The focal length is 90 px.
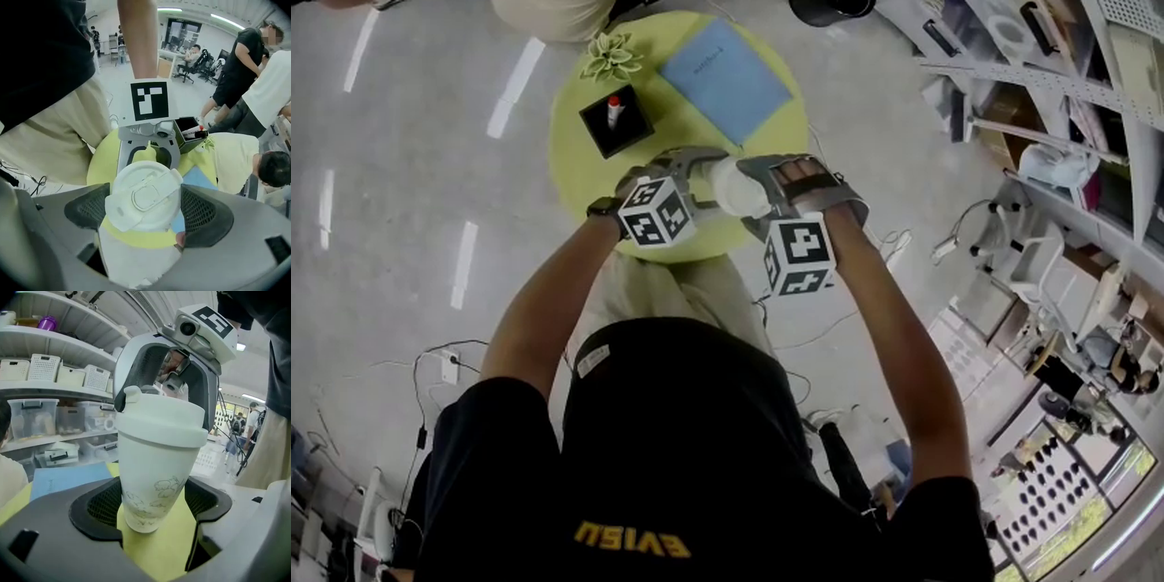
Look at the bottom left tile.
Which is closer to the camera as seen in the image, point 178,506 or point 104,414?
point 178,506

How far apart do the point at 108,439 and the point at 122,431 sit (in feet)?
4.353

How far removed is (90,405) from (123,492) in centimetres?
83.5

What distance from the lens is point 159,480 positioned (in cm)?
6.7

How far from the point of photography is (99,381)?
73.8 centimetres

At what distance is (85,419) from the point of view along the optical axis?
72.5 centimetres

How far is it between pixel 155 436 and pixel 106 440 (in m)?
1.358

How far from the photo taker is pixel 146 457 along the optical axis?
6.2 centimetres

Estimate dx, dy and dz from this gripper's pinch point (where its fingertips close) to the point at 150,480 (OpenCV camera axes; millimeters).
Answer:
(-12, -16, -41)

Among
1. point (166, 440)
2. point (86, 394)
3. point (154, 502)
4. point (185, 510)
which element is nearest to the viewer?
point (166, 440)

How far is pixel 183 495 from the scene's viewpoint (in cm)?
19.3

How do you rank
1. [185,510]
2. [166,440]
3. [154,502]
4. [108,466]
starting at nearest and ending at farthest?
[166,440]
[154,502]
[185,510]
[108,466]

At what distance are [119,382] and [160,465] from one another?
0.260 ft

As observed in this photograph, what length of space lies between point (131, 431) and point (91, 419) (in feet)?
2.942

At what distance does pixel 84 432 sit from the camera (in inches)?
29.64

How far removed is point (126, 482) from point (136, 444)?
0.050 meters

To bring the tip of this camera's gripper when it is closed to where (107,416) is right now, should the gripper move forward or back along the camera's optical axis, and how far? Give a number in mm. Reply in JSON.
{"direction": "forward", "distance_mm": 793}

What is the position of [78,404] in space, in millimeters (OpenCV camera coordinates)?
(-715, -338, 772)

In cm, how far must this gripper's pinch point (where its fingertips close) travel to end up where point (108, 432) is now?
98.3

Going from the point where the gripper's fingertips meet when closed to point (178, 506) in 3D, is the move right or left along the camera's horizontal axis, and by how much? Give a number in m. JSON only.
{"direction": "right", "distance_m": 0.058}

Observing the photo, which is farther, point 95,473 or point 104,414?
point 104,414

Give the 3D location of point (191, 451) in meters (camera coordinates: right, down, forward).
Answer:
(0.035, 0.011, 0.060)

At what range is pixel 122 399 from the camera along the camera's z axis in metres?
0.072

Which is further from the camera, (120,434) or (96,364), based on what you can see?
(96,364)

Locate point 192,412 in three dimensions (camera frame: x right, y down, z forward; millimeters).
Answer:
(33, -17, 55)

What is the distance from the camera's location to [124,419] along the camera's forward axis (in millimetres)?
64

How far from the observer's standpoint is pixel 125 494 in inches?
3.69
